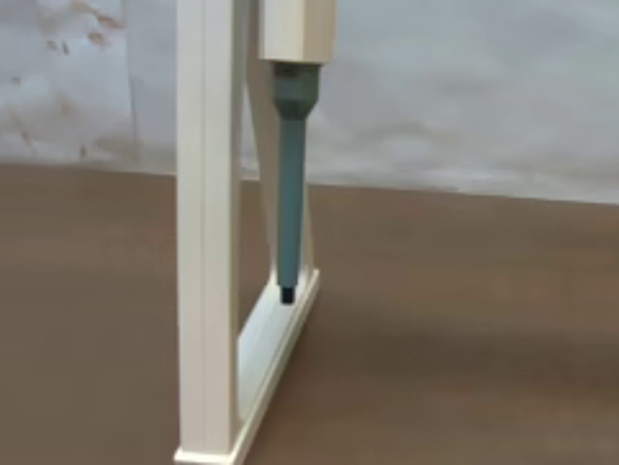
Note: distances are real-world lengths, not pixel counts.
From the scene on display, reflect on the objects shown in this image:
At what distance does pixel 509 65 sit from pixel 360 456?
33.4 cm

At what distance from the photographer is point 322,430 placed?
1.270ft

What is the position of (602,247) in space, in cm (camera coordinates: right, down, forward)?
(19.6, 1.0, 54.4)

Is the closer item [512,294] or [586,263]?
[512,294]

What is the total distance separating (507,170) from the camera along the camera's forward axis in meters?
0.620

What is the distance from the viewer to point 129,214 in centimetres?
59.6

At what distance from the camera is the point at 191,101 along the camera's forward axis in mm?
335

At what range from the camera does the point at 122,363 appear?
440 millimetres

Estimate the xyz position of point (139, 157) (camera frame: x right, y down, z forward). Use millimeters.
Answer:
(-121, -54, 663)

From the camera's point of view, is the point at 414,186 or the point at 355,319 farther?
the point at 414,186

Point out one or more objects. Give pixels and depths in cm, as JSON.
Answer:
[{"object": "pipette", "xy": [288, 78], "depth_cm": 29.9}]

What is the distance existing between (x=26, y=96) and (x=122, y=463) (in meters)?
0.367

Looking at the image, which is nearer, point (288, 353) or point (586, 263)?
point (288, 353)

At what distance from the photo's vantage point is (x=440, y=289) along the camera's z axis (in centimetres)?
50.0

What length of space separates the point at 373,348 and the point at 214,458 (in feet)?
0.384

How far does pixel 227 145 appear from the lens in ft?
1.104

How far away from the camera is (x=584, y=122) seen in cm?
59.6

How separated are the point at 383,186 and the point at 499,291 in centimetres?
17.1
